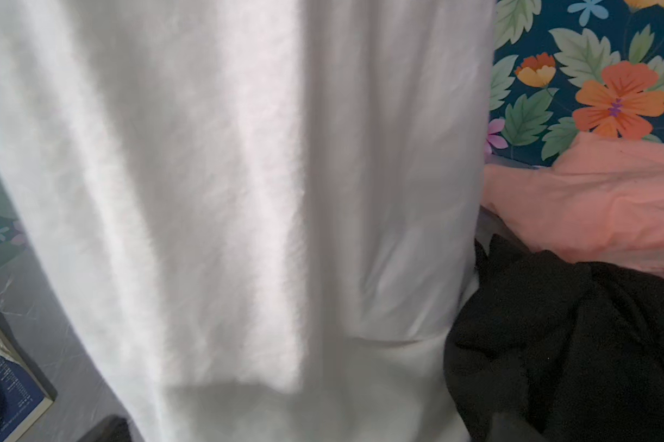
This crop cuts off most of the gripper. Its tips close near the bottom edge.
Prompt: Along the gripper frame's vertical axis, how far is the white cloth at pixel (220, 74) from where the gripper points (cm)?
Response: The up/down offset of the white cloth at pixel (220, 74) from the tool axis, in the gripper frame, is 7.8 centimeters up.

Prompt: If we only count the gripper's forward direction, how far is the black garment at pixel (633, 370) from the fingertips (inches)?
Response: It's 2.2 inches.

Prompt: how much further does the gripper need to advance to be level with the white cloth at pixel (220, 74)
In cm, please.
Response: 2.7 centimeters in the pointing direction.

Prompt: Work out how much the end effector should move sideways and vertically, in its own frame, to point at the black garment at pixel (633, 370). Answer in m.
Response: Move the gripper 0.150 meters right and 0.044 meters down.

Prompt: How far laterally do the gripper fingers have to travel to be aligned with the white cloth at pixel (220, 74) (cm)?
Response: Roughly 1.8 centimeters left.

